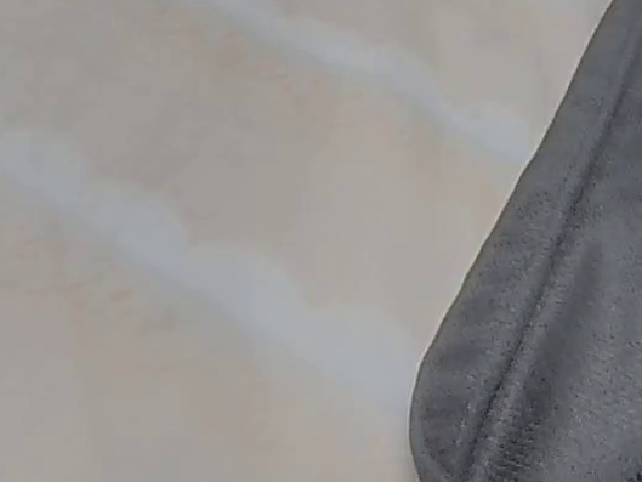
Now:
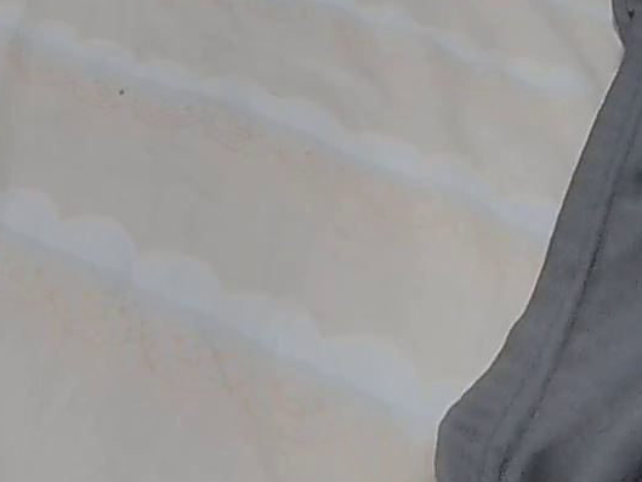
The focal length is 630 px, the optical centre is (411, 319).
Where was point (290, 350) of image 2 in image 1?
[147, 254]
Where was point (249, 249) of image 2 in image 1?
[129, 134]
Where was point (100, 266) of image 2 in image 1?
out of view
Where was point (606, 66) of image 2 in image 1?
out of view
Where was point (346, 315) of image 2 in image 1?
[225, 218]
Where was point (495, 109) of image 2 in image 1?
[470, 8]
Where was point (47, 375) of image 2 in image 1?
out of view
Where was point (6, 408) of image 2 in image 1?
out of view
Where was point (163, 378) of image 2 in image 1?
out of view
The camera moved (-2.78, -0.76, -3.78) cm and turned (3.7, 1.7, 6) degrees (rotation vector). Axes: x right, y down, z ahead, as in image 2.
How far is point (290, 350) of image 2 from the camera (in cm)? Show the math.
In image 1: (147, 254)
Lens distortion: too large to triangulate
Depth by eye ≈ 16.1 cm
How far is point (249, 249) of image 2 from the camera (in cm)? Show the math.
In image 1: (129, 134)
Lens distortion: too large to triangulate
Depth by eye ≈ 17.5 cm
